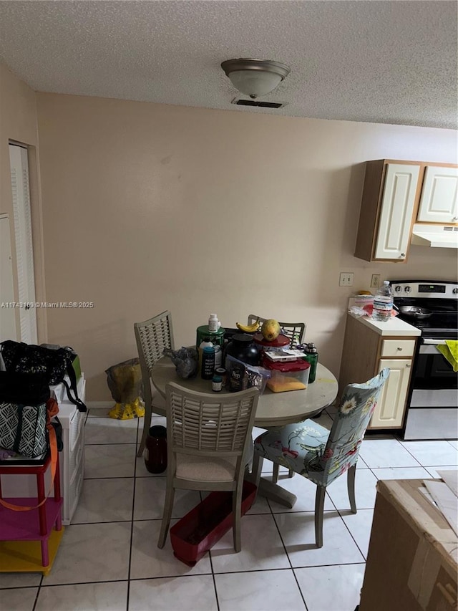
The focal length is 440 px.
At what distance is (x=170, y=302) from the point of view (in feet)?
11.5

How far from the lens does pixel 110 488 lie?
2650 millimetres

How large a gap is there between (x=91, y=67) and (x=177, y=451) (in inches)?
77.0

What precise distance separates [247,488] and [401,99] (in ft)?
7.83

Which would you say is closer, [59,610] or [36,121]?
[59,610]

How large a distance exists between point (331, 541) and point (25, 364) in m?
1.84

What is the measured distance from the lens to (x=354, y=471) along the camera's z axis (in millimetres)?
2525

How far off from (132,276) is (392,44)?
233 cm

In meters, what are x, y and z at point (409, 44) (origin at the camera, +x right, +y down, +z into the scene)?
(0.67, -0.97, 1.65)

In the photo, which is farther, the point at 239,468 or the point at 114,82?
the point at 114,82

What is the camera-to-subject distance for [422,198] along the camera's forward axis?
326cm

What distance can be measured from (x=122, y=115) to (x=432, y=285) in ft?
9.05

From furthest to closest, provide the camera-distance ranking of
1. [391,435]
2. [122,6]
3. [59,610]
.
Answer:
1. [391,435]
2. [59,610]
3. [122,6]

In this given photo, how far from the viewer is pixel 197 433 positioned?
2.03 m

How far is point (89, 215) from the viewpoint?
324cm

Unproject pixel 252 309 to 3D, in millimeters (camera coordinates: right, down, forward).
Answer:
(188, 29, 3604)

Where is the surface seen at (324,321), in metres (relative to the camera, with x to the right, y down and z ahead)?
(0.80, 0.13, 3.72)

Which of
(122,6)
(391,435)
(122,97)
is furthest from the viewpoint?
(391,435)

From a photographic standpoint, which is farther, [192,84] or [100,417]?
[100,417]

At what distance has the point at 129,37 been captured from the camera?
175 centimetres

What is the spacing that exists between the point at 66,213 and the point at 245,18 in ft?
7.00

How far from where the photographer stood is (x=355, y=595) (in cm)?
206

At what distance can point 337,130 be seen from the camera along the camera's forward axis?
11.0ft
